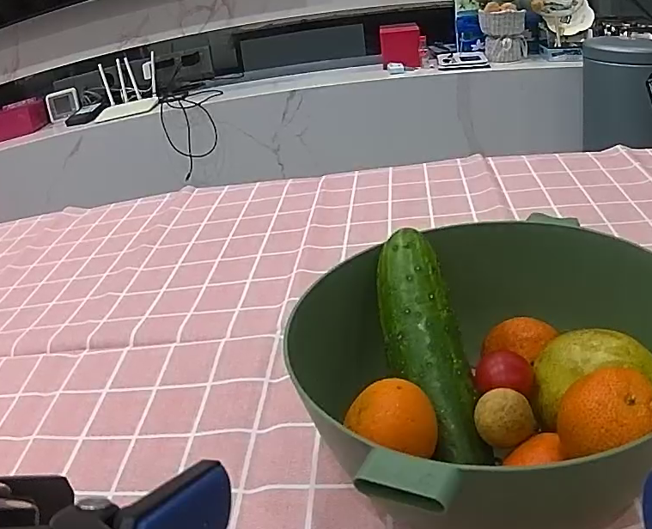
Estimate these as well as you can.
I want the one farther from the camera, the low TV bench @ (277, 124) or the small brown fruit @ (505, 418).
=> The low TV bench
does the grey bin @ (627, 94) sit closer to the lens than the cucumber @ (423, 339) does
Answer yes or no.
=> No
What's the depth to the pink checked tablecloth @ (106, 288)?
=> About 55.7 cm
